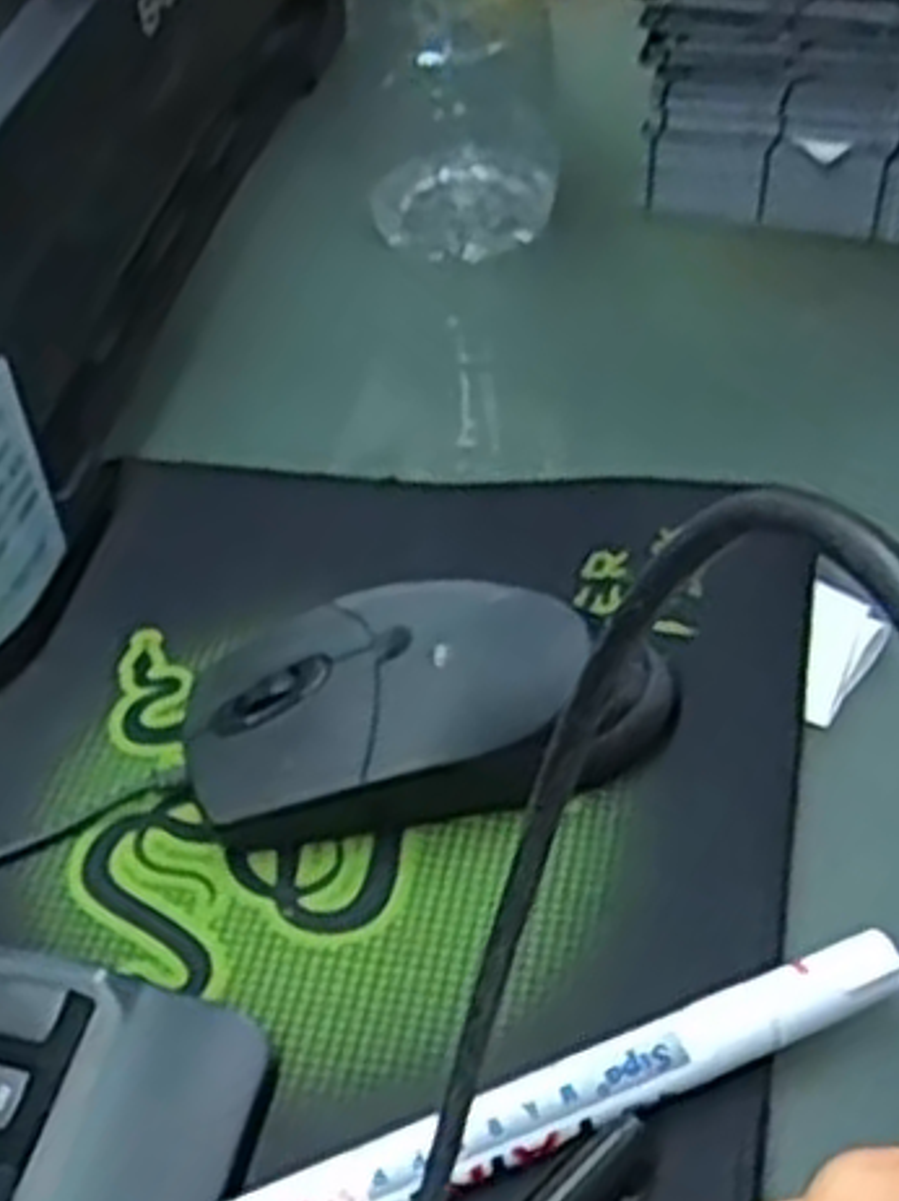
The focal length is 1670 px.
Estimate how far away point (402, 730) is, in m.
0.366
